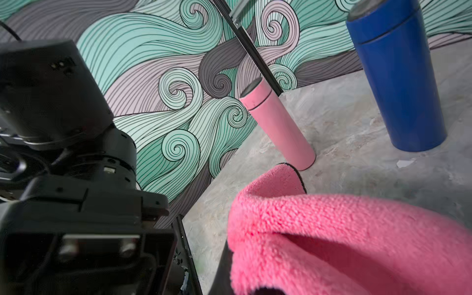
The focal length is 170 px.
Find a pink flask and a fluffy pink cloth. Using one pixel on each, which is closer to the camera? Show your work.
Pink flask: pixel (259, 99), depth: about 32.3 cm
Fluffy pink cloth: pixel (308, 244), depth: about 6.1 cm
Comparison: 6.1 < 32.3
Closer: fluffy pink cloth
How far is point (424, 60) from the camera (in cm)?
20.0
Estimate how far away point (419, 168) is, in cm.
25.3
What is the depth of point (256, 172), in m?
0.539
